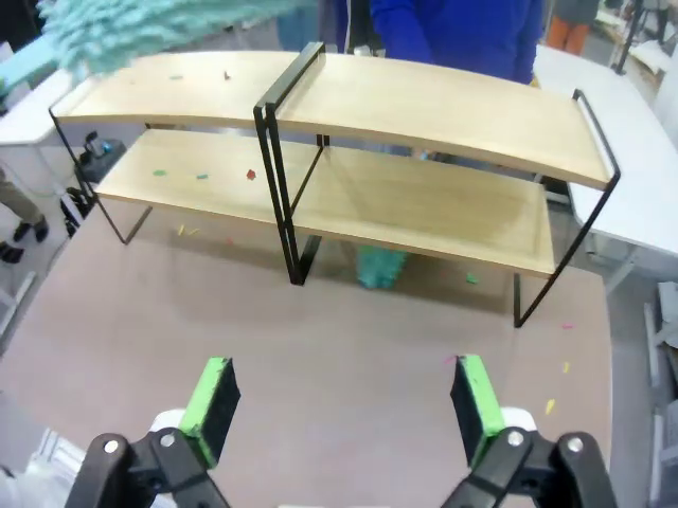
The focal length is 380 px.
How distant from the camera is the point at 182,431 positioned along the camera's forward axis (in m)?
0.093

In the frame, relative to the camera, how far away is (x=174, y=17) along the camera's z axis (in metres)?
0.249

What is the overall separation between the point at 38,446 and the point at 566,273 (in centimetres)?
107.9

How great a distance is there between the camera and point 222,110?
0.427 m

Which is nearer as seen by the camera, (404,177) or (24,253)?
(404,177)

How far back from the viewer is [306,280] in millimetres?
687

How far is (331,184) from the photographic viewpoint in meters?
0.601

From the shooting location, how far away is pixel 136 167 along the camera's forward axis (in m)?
0.651

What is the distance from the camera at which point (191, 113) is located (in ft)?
1.400

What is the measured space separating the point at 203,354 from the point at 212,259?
0.643 feet

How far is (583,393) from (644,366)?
53.92 inches

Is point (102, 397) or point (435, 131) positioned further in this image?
point (102, 397)

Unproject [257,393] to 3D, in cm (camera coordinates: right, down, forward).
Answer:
(-12.8, 20.6, 56.9)

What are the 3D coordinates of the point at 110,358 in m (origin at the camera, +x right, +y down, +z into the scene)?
(-0.418, 0.175, 0.597)

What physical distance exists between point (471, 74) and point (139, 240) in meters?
0.716

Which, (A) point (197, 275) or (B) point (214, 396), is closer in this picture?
(B) point (214, 396)

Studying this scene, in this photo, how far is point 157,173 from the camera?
0.636m

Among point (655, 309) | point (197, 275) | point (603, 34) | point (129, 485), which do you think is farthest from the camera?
point (603, 34)

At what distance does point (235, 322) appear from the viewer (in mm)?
640

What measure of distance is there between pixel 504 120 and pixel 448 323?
35.5 cm

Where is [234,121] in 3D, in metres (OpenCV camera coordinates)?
(-0.123, -0.166, 0.417)

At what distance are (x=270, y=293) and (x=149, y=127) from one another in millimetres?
458

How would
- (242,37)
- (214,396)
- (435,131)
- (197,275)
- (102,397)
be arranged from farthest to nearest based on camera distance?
(242,37)
(197,275)
(102,397)
(435,131)
(214,396)
